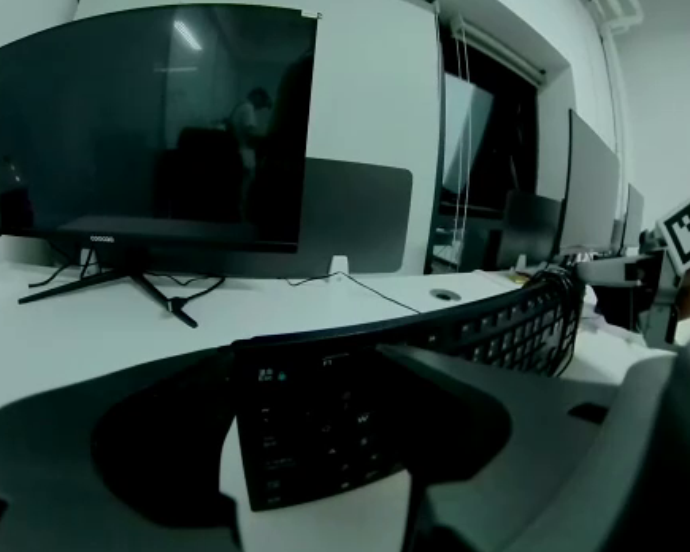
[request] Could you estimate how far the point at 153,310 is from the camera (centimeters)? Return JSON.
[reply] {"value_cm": 30.3}
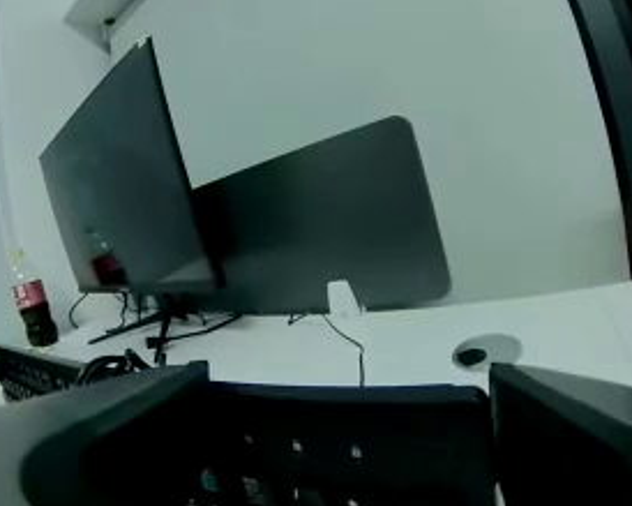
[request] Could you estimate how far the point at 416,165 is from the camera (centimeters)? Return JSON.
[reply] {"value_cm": 39.5}
